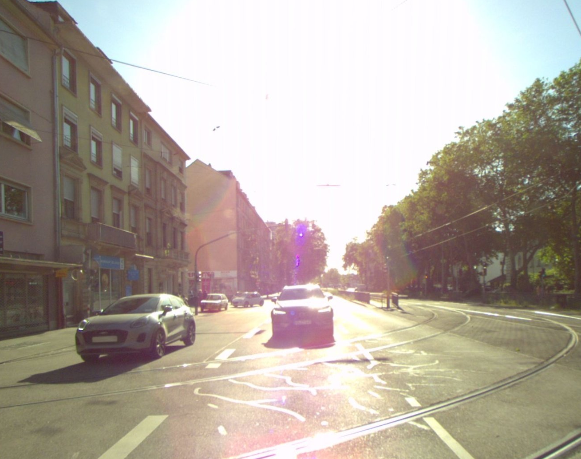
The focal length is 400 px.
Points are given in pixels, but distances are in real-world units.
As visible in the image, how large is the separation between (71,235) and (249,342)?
488 inches

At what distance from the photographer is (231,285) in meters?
63.7

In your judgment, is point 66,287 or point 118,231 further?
point 118,231

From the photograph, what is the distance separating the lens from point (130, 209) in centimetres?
2654

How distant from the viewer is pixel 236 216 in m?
65.3

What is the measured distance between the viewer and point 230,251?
212 feet

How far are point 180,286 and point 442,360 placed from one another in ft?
97.7

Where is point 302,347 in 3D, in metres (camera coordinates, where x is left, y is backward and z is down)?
(-0.31, -10.68, 3.24)

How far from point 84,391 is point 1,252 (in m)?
9.43

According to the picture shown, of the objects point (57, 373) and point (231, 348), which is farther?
point (231, 348)

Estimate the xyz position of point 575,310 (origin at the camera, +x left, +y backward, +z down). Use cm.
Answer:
(-1477, -2036, 419)

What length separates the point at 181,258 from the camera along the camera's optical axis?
108 feet

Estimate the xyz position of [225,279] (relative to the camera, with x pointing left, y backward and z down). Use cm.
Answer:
(1032, -6402, 813)

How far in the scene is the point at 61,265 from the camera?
61.9 feet

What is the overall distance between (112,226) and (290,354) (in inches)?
714

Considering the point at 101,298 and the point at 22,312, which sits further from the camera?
the point at 101,298

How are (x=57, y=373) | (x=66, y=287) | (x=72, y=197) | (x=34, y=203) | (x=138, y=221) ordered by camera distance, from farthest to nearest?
(x=138, y=221) → (x=72, y=197) → (x=66, y=287) → (x=34, y=203) → (x=57, y=373)

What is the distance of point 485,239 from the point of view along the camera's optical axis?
5346 centimetres

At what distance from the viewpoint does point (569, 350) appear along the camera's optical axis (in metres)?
8.71

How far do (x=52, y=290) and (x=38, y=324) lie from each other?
1.69 meters

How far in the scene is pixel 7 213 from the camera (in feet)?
61.0

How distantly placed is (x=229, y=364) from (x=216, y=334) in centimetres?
714

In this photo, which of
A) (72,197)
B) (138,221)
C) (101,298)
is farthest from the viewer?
(138,221)
